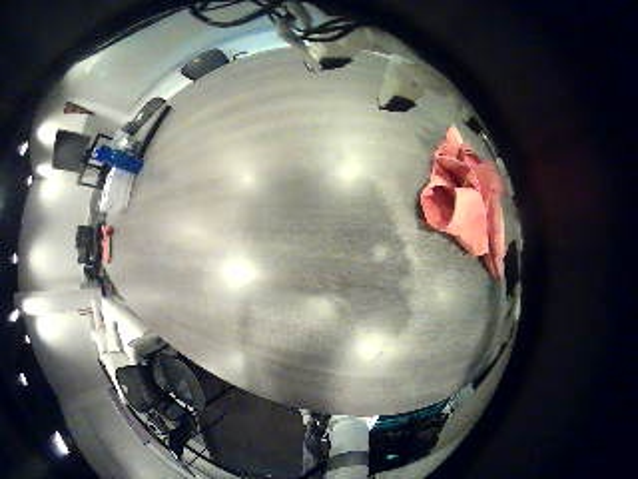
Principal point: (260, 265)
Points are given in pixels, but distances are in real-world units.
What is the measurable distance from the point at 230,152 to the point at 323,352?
0.40m

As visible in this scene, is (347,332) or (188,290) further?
(188,290)

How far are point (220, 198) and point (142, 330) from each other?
1548 millimetres

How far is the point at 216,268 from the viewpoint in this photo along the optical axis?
267 mm

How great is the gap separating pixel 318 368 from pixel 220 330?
18.3cm

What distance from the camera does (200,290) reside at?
0.28 meters

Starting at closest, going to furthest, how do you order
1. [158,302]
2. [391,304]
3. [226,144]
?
[391,304]
[226,144]
[158,302]

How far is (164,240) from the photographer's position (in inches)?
13.27

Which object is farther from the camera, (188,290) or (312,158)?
(188,290)

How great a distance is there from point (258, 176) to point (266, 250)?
0.13 m

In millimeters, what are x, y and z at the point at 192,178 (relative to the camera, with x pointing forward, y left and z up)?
(304, 159, 206)

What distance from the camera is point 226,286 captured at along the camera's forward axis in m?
0.26

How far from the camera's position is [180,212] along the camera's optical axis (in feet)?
1.03

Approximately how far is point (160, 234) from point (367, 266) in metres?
0.45

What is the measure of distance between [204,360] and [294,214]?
34.1 centimetres

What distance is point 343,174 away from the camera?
181 millimetres

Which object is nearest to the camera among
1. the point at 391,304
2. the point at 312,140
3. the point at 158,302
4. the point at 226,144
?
the point at 391,304

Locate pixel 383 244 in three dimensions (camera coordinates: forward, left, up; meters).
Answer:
(0.163, -0.167, 0.028)

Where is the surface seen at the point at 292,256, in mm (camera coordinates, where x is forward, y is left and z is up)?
(214, -47, 13)

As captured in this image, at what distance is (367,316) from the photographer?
170mm

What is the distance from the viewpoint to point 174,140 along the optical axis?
36.1 centimetres

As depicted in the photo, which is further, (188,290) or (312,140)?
(188,290)

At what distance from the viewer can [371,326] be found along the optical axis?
167 millimetres
